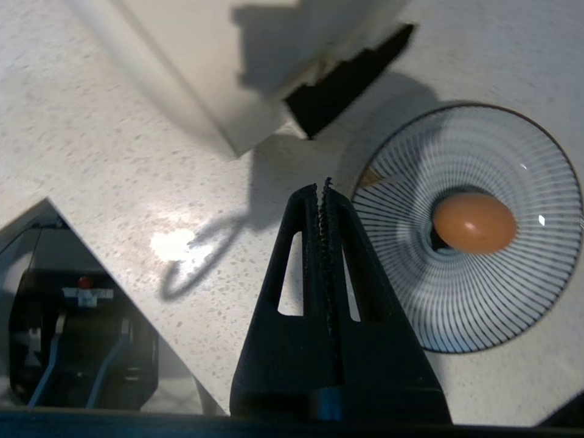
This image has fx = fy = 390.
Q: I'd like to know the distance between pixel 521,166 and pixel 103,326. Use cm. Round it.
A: Roughly 93 cm
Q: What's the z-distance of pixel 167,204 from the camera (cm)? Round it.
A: Roughly 28 cm
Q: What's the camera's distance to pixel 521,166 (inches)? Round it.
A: Roughly 12 in
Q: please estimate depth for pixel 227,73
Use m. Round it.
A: Roughly 0.12 m
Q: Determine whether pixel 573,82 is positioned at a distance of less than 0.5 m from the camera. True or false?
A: True
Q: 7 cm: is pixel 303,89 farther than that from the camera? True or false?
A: True
